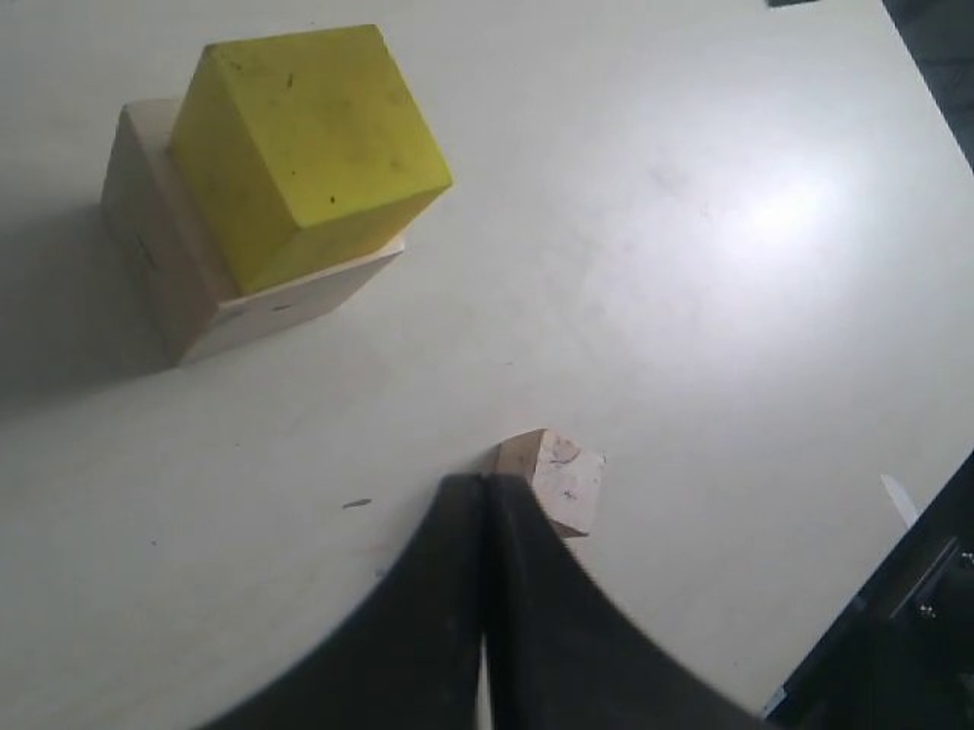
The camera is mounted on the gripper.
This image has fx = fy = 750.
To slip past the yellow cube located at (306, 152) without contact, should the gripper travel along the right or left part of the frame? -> right
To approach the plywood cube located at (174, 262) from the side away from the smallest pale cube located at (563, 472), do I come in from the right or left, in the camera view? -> left
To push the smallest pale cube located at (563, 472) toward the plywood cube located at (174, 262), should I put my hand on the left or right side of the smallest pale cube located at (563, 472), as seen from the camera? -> right
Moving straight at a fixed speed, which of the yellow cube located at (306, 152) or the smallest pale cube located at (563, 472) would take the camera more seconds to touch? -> the smallest pale cube
